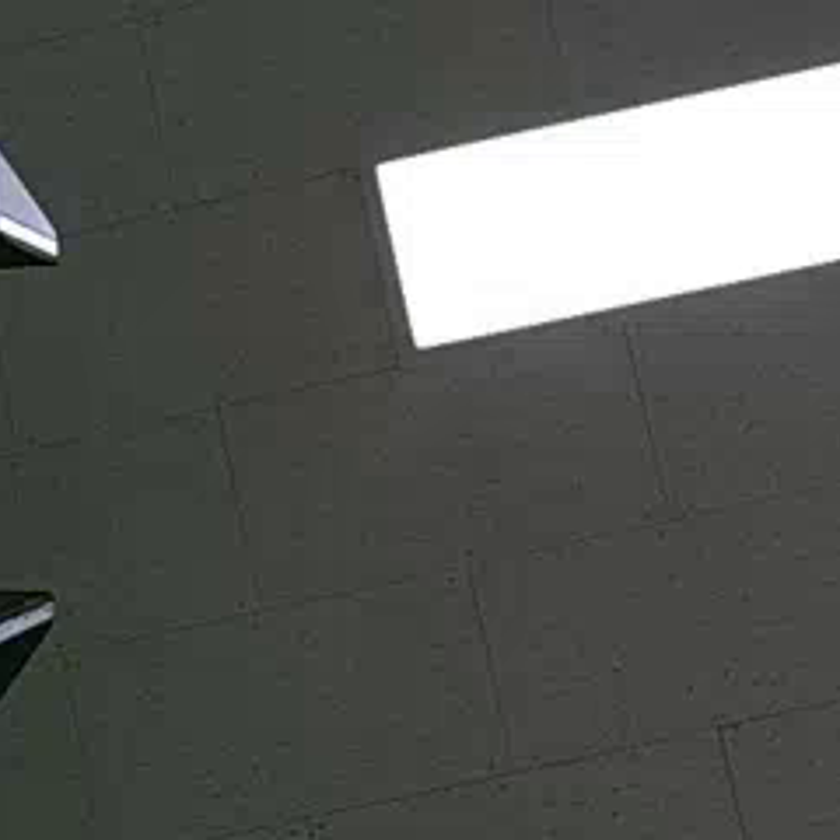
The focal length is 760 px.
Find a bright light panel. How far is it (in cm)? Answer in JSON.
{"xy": [754, 176], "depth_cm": 108.5}
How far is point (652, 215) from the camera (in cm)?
108.5
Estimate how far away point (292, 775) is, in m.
1.058
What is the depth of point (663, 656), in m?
1.056
